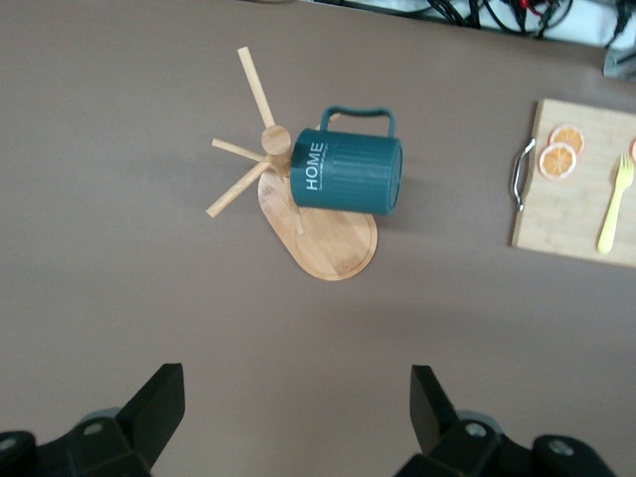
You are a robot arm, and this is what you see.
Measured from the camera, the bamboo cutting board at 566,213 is 61 centimeters away.
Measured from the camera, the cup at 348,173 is 36 centimeters away.
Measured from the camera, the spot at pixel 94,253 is 59 centimeters away.
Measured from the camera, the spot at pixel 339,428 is 63 centimeters away.
